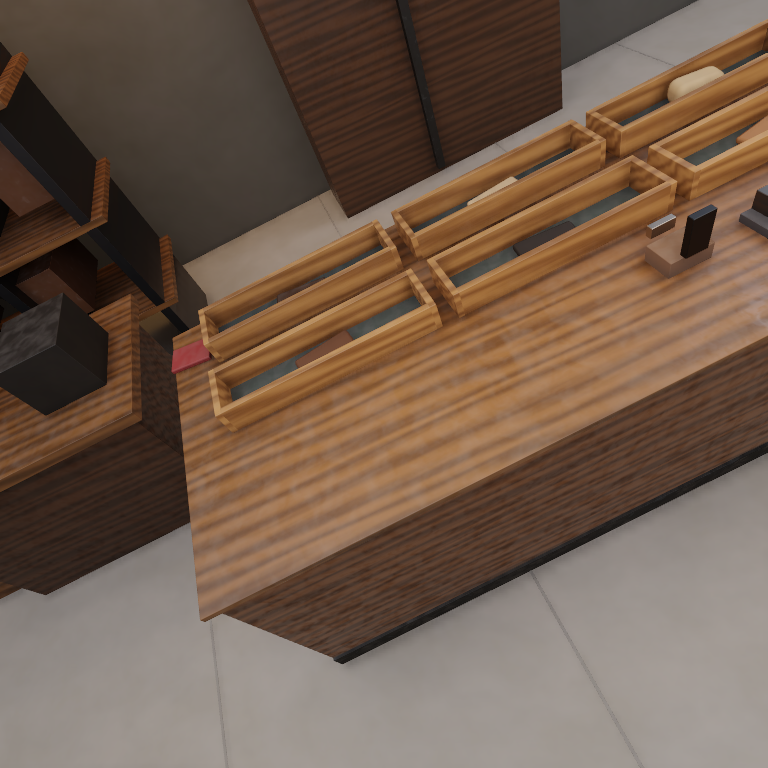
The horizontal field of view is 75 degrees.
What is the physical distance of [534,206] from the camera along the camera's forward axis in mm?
1424

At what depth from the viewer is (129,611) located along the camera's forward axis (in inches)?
83.19

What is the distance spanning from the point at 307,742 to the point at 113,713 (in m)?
0.815

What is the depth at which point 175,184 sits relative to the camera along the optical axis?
324.1 centimetres

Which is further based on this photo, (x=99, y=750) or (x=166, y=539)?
(x=166, y=539)

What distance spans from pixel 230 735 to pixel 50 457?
1130 mm

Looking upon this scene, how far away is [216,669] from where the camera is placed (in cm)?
185.3

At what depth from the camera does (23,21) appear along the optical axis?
247.9 centimetres

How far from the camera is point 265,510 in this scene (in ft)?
3.988

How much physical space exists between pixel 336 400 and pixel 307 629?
0.662 meters

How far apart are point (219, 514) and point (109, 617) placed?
1.337 meters

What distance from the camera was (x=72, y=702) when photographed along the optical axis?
195.6 cm

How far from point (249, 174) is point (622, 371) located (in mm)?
2989

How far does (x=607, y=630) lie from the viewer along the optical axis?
1554 mm

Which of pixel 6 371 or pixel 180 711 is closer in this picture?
pixel 6 371

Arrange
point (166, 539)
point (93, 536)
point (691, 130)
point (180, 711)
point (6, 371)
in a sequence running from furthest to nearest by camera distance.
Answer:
point (166, 539), point (93, 536), point (180, 711), point (6, 371), point (691, 130)

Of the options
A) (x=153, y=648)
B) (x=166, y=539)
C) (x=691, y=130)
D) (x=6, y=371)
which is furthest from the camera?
(x=166, y=539)

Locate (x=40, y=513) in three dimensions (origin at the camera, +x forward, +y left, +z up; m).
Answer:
(1.915, 1.320, -0.498)

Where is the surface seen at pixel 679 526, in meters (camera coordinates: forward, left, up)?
(1.660, -0.985, -0.475)

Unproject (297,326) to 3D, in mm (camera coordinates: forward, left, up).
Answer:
(1438, 250, 166)

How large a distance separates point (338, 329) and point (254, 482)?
500mm

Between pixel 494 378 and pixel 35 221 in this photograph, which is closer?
pixel 494 378

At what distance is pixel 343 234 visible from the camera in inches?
127.64
